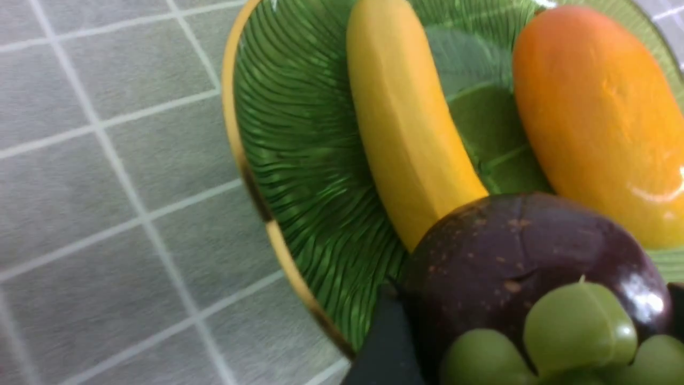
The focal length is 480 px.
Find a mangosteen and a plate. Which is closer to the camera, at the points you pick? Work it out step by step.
Mangosteen: at (523, 256), depth ≈ 9.0 cm
Plate: at (300, 160), depth ≈ 19.0 cm
Compare the depths: 9.0 < 19.0
Answer: mangosteen
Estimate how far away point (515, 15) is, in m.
0.26
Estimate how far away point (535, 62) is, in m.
0.22
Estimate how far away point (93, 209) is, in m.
0.17
